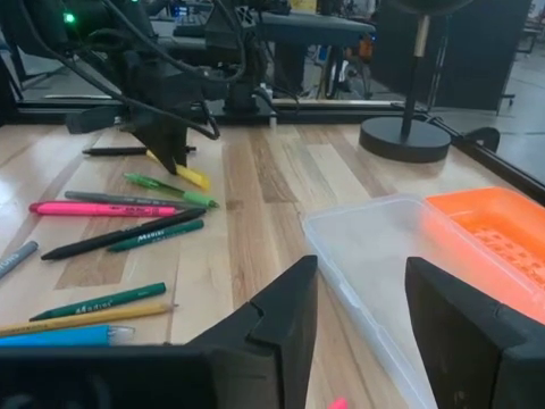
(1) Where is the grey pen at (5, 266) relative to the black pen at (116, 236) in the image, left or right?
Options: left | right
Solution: left
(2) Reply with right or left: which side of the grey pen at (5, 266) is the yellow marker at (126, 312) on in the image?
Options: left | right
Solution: right
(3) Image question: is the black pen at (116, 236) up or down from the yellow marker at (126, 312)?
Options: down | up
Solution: up
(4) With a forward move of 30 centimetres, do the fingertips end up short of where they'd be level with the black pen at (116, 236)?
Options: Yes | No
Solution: No
